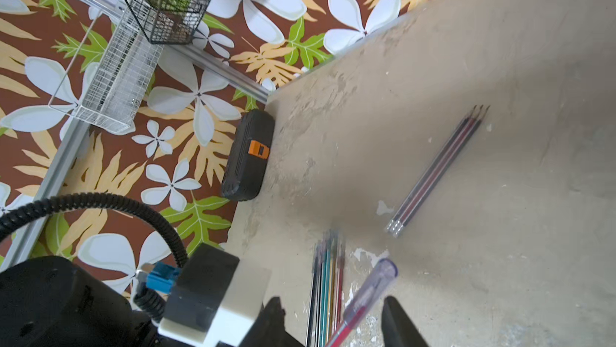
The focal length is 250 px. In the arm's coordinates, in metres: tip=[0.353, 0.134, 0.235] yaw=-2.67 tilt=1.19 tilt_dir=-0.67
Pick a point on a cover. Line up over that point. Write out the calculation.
Cover: pixel (373, 286)
Where the gripper would land: (507, 323)
Error right in the image: about -0.001 m
Error up in the image: about 0.011 m
Image right, in the arm's axes = (cos(yaw), sin(yaw)) = (cos(-2.67), sin(-2.67)) = (-0.891, -0.454)
Image up, in the arm's axes = (-sin(yaw), cos(yaw)) = (0.454, -0.891)
Move = error right * image right + error up * image up = -0.001 * (-0.891, -0.454) + 0.011 * (0.454, -0.891) = (0.006, -0.009) m
New position = tip + move = (0.353, 0.134) + (0.006, -0.009) = (0.359, 0.125) m
Length of the move = sqrt(0.006^2 + (-0.009)^2) = 0.011 m
Already lined up (within 0.02 m)? 0.011 < 0.02, so yes
